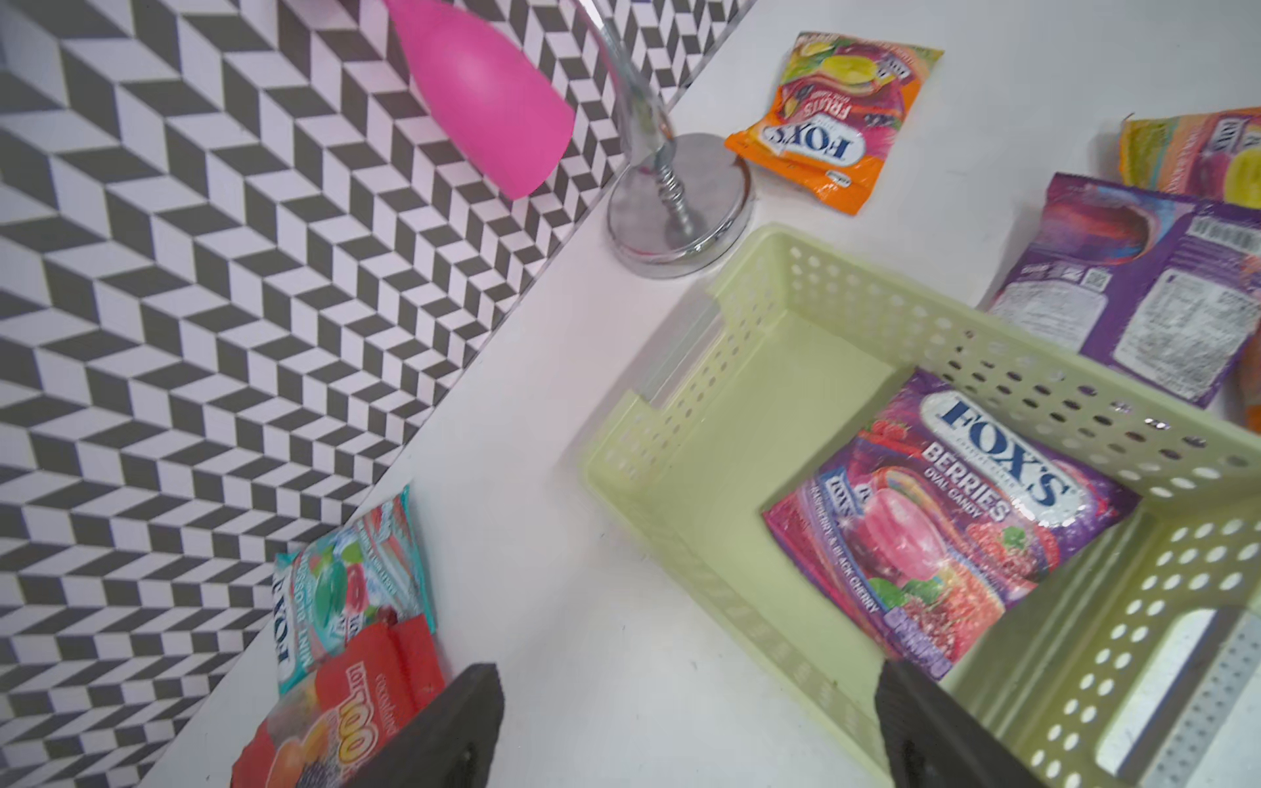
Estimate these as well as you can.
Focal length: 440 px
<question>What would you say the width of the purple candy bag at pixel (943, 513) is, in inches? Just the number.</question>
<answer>5.7</answer>
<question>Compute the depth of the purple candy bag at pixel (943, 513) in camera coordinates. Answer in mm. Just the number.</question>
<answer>260</answer>
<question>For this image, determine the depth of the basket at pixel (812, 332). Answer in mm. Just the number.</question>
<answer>357</answer>
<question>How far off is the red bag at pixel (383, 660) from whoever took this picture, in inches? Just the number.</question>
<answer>13.3</answer>
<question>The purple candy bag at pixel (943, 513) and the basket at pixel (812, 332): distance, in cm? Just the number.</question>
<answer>15.7</answer>
